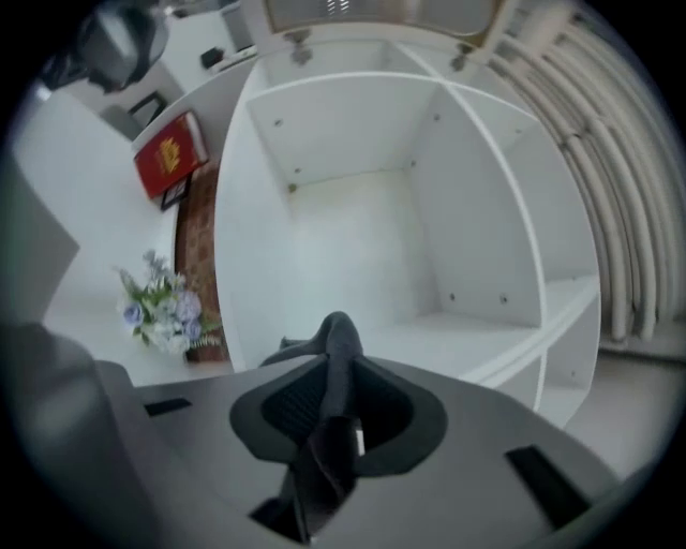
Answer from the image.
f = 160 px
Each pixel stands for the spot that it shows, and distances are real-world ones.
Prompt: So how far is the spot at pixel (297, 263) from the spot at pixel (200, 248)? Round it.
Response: A straight line from the spot at pixel (297, 263) to the spot at pixel (200, 248) would be 39cm long.

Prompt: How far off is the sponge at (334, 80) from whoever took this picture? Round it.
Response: I don't see the sponge anywhere in the frame.

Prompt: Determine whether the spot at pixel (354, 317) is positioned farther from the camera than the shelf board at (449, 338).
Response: yes

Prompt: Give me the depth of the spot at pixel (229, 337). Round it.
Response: The scene depth at the spot at pixel (229, 337) is 12cm.

